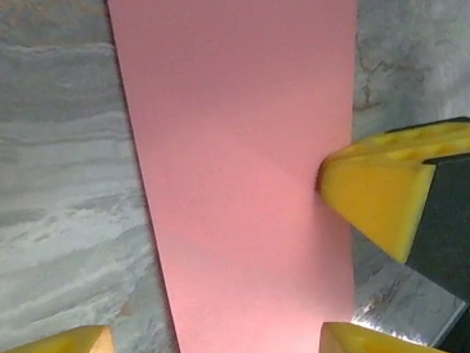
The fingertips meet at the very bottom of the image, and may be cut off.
Operator: What planar move lines the claw up with the pink paper at (233, 110), no forward motion?
A) right by 0.006 m; down by 0.021 m
B) right by 0.006 m; up by 0.021 m
Robot: B) right by 0.006 m; up by 0.021 m
Operator: fingertips to the pink paper at (233, 110), forward component along the gripper's pointing direction only?
A) 0.046 m
B) 0.072 m
C) 0.029 m
D) 0.114 m
Robot: B) 0.072 m
